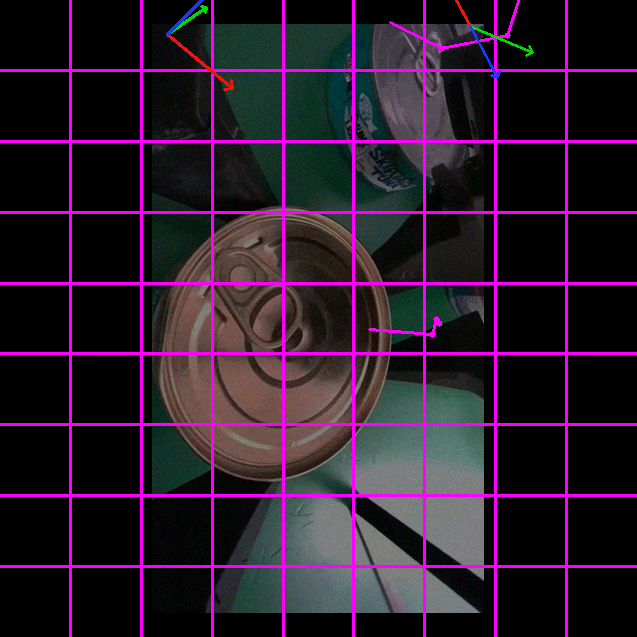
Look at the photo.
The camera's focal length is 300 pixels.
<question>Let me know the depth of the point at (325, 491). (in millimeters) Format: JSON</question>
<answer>{"estimate_mm": 154}</answer>
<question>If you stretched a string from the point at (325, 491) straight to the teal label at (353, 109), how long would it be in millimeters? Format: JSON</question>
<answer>{"estimate_mm": 187}</answer>
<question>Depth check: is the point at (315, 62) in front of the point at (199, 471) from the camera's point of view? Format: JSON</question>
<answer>{"estimate": false}</answer>
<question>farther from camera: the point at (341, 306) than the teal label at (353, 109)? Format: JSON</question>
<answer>{"estimate": false}</answer>
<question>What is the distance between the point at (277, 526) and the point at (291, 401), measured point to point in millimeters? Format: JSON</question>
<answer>{"estimate_mm": 84}</answer>
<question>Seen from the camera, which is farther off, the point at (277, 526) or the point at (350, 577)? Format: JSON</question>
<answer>{"estimate": "point at (350, 577)"}</answer>
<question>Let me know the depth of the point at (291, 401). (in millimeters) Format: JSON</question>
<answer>{"estimate_mm": 93}</answer>
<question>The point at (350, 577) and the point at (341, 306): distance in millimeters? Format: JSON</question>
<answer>{"estimate_mm": 166}</answer>
